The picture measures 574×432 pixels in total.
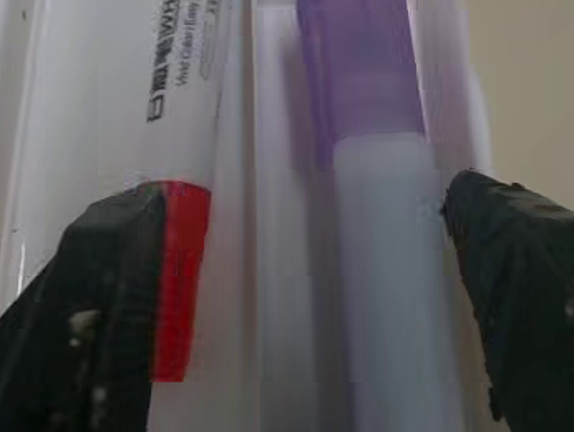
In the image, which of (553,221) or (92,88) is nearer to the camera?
(553,221)

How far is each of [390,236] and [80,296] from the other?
0.06 m

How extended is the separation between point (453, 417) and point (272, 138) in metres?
0.06

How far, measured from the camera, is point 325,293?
0.12 metres

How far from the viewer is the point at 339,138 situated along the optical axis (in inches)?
4.62

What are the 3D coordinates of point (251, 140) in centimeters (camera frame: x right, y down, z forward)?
(-0.7, -1.5, 13.3)

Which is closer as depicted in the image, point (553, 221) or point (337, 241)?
point (553, 221)

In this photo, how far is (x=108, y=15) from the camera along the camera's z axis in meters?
0.14

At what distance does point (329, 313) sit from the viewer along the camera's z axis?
0.395 feet

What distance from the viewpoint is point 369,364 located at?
0.11 metres

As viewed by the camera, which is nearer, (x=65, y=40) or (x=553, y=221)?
(x=553, y=221)

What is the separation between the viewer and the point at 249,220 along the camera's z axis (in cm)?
13.0

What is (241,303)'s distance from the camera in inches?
4.86

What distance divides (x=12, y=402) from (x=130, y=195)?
0.145 ft

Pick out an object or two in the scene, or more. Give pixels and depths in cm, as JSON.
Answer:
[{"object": "lilac marker", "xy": [377, 158], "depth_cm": 11.4}]

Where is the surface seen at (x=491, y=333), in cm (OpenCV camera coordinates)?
(2.9, 1.6, 9.5)

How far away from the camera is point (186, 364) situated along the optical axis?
0.384ft

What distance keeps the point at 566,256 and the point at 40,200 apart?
0.10 metres
